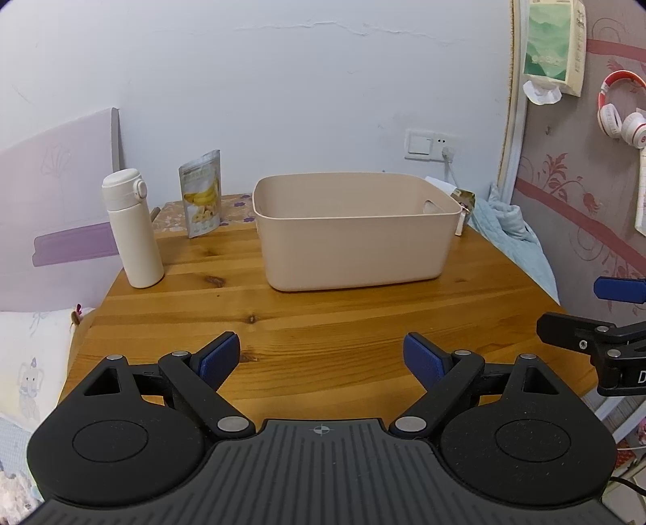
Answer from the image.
How do the spot at (157, 105) and the spot at (455, 134) compare, which is closer to the camera?
Answer:
spot at (157, 105)
How do the banana pouch at (202, 194) and the white bottle at (131, 229) compare, which is closer to the camera?
Answer:
white bottle
How do the beige bin at (354, 229) and the spot at (126, 111) compare, which is closer to the camera?
Answer:
beige bin at (354, 229)
How do the spot at (421, 288) and the spot at (71, 347) compare, which is closer to the camera?
Answer:
spot at (421, 288)
How do the spot at (82, 393) and the spot at (477, 125) compare, which is closer to the camera?
Answer:
spot at (82, 393)
What's the length of the vector from the banana pouch at (202, 194) to the white bottle at (131, 229) in cm? Just the number.
Answer:
19.9
